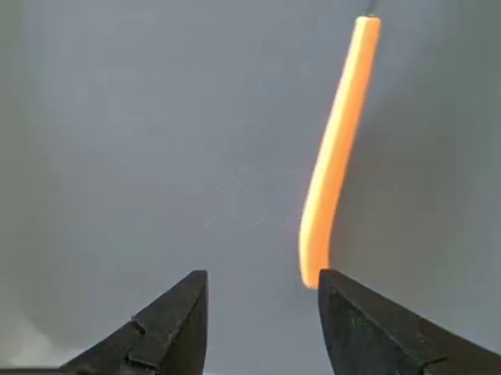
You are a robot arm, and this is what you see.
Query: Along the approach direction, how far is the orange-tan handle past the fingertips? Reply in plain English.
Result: The orange-tan handle is 0.066 meters ahead.
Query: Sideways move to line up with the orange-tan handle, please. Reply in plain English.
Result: From here, 0.037 meters right.
